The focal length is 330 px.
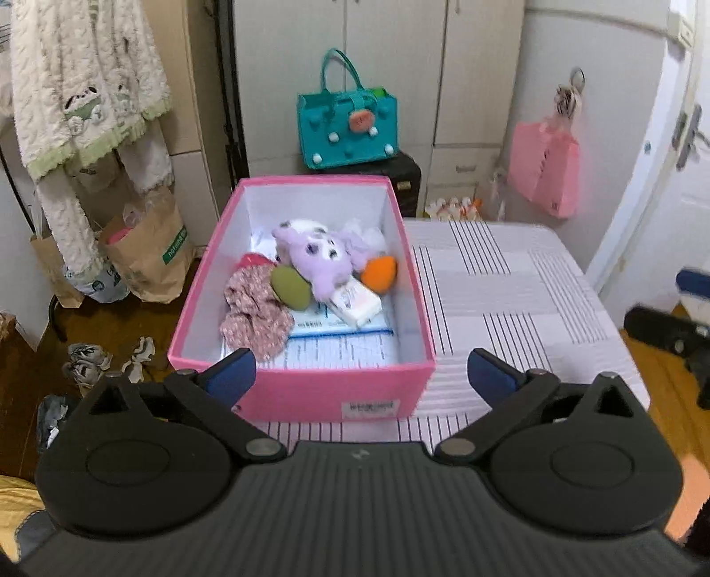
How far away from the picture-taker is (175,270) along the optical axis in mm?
1036

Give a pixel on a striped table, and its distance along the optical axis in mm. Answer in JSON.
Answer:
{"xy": [502, 284], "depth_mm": 451}

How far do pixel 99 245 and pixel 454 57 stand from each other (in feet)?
4.529

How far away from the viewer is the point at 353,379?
0.229 meters

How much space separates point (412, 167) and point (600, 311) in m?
0.755

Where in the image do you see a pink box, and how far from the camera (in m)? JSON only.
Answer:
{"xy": [302, 391], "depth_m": 0.242}

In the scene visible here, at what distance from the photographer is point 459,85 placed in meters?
1.045

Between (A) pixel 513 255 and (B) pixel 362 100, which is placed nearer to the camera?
(A) pixel 513 255

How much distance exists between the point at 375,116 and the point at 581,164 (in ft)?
2.216

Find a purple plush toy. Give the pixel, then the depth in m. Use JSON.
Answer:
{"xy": [317, 260], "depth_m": 0.345}

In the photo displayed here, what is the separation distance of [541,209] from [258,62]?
1104 millimetres

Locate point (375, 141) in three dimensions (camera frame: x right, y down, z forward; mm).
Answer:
(53, -402, 958)

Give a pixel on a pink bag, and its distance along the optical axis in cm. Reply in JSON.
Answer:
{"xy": [544, 175], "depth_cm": 96.6}

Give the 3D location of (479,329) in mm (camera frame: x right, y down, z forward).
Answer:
(151, 70, 391)

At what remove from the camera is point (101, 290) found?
95.3 centimetres

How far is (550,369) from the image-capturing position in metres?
0.343

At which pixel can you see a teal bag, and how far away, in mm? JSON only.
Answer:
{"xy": [349, 127], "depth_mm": 901}

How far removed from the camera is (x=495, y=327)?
0.392 m

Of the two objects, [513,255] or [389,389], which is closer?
[389,389]

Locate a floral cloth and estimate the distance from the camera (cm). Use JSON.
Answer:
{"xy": [255, 311], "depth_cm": 34.5}

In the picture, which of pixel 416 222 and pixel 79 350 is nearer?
pixel 416 222

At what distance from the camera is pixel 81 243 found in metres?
0.646

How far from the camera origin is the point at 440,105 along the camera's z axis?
109.2cm
